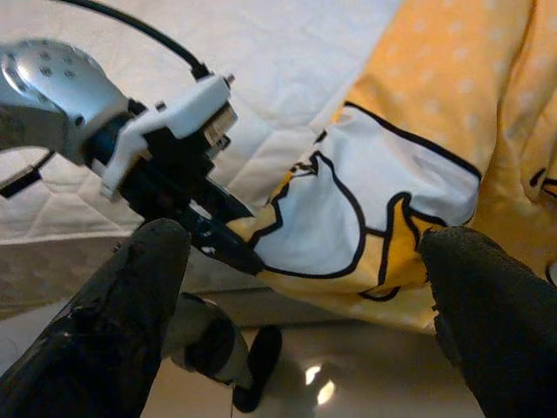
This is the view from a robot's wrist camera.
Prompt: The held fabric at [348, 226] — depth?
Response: around 267 millimeters

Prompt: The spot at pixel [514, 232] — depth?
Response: around 294 millimeters

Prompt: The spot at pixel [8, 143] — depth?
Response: around 217 millimeters

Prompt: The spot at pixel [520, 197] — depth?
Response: around 278 millimeters

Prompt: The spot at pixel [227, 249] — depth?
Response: around 263 millimeters

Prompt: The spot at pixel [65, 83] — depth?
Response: around 219 millimeters

